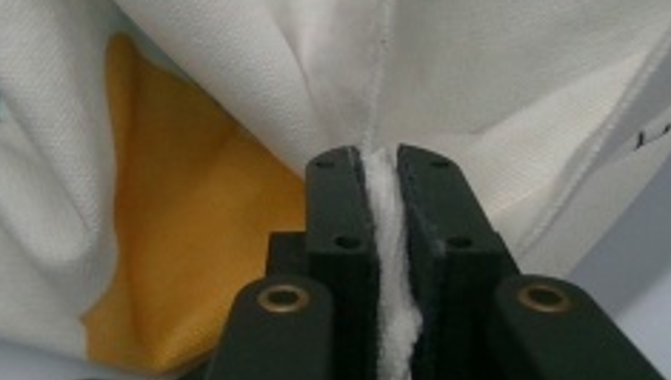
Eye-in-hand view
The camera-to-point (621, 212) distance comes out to 0.141 m.
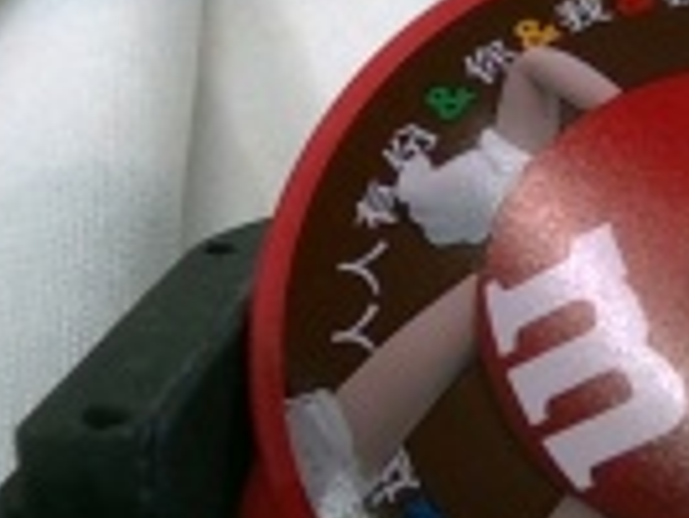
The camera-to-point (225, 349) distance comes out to 0.081 m.
